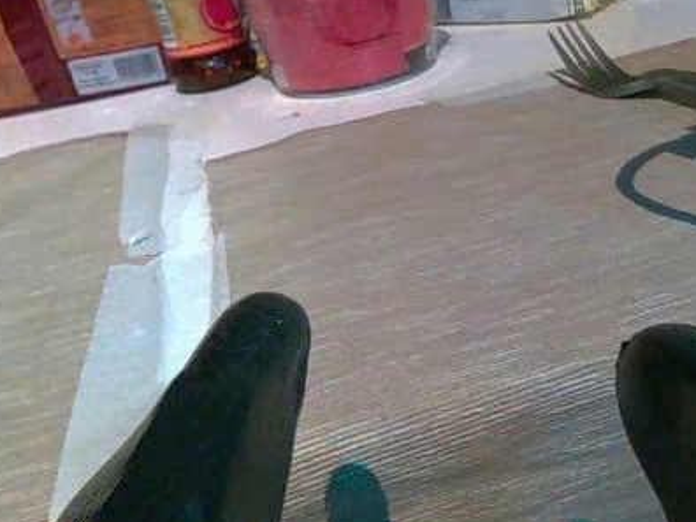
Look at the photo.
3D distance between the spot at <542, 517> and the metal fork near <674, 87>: 22.2 cm
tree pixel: Tree not found
